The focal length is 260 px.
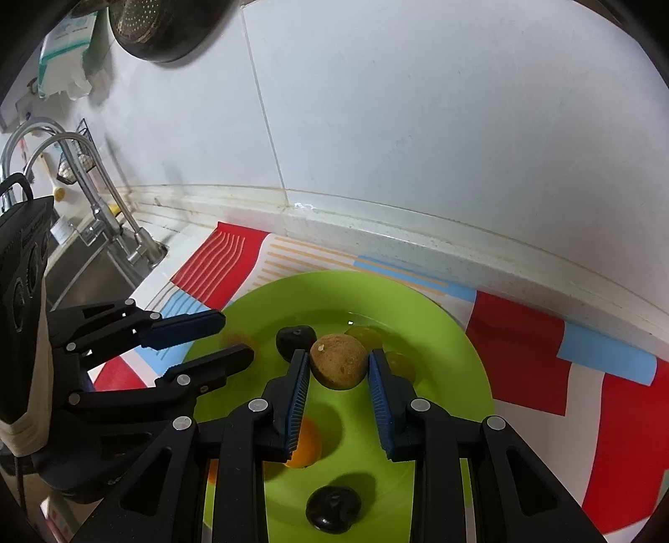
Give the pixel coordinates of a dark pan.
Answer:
(166,24)

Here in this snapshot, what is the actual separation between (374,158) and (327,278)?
0.10 m

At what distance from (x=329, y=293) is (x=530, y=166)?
0.561 feet

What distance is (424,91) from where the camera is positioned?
11.2 centimetres

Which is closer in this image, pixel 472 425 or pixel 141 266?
pixel 472 425

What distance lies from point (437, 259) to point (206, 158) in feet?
0.88

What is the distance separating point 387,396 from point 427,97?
0.516 ft

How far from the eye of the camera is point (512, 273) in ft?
0.52

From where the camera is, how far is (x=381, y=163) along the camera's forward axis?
0.17m

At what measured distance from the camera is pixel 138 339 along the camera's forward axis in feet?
0.38

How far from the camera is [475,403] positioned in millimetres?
128

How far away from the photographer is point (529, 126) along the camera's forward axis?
9.4cm

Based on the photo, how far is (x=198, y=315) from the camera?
0.15m

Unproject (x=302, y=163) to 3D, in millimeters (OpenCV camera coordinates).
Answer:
(-30, -105, 197)

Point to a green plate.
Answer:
[451, 333]

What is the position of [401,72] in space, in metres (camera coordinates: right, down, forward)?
(0.037, -0.127, 0.108)

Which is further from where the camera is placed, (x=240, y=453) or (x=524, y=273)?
(x=524, y=273)

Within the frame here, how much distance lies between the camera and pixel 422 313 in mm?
174

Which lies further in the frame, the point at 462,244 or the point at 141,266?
the point at 141,266
